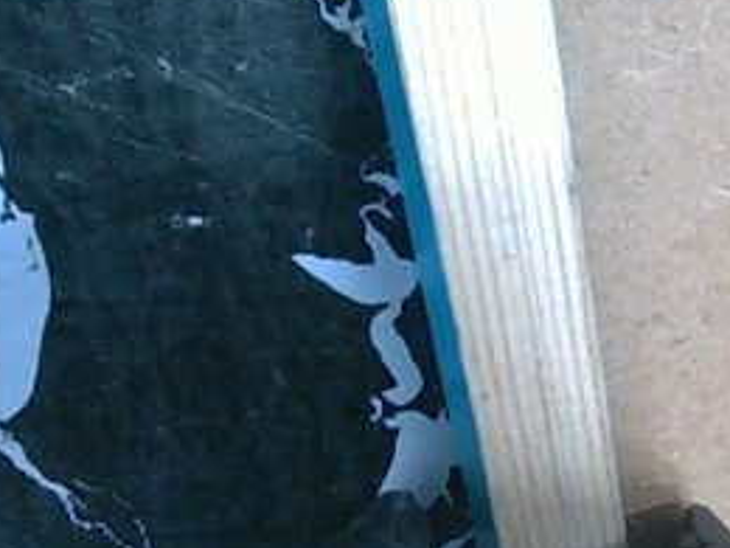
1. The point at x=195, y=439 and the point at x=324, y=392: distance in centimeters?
About 1.5 cm.
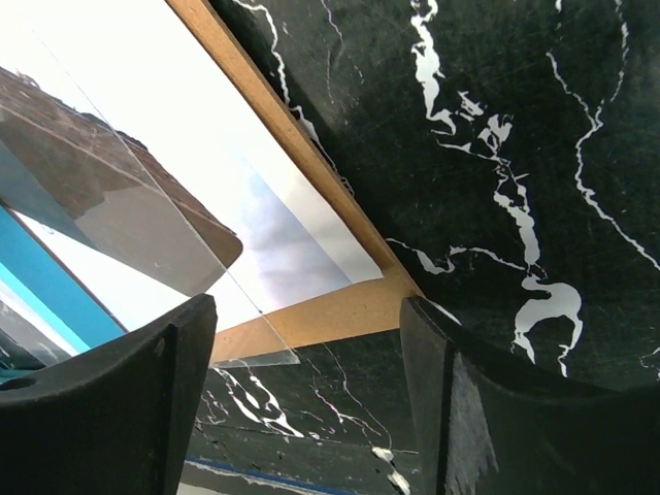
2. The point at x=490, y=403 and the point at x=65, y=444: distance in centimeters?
About 6.4 cm.
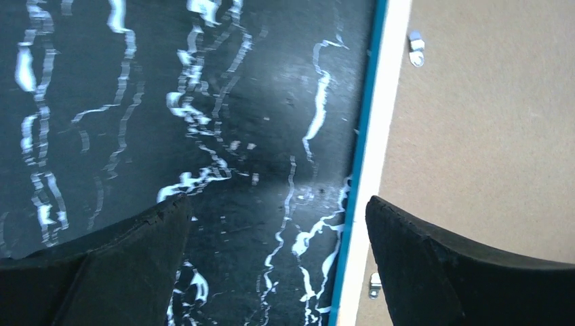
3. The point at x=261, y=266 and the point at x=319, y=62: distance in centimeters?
About 16.0 cm.
